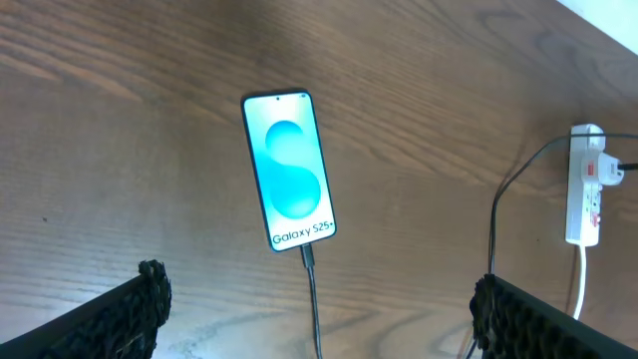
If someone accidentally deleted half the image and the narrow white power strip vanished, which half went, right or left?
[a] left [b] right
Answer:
[b]
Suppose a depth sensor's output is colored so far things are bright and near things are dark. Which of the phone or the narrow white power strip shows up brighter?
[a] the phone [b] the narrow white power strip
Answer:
[b]
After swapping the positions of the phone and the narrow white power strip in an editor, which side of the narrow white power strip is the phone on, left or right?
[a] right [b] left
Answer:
[a]
